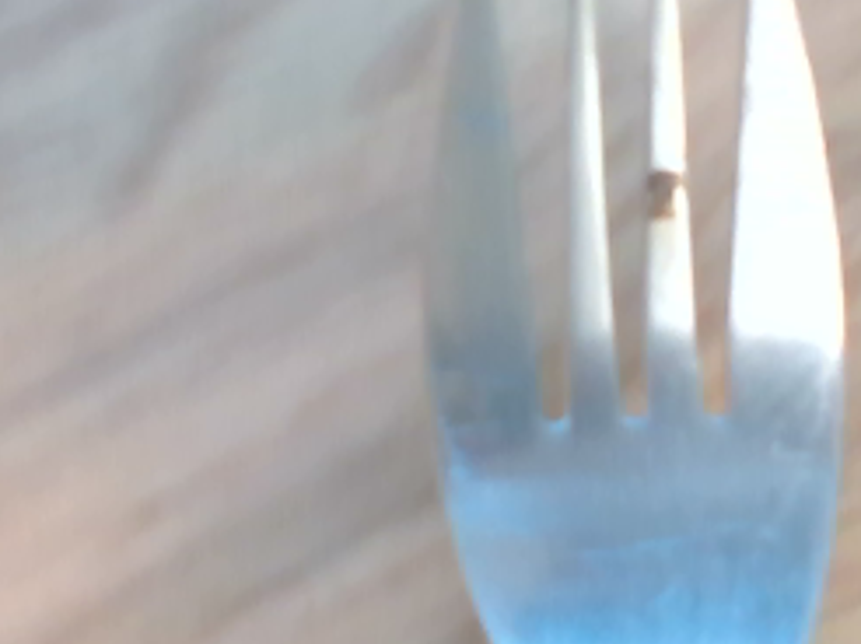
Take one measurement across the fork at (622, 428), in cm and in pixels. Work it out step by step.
True size ≈ 2.7 cm
Opposite edges: (439, 428), (841, 428)
Size in the image = 841 − 439 = 402 px
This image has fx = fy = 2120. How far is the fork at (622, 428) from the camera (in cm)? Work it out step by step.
Depth = focal length × true size ÷ size in the image = 2120 × 2.7 ÷ 402 = 14.2 cm
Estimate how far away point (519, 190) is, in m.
0.148
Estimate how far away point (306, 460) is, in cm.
14.8
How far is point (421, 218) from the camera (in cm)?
14.8
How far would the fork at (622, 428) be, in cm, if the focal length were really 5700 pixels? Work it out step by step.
Depth = focal length × true size ÷ size in the image = 5700 × 2.7 ÷ 402 = 38.3 cm
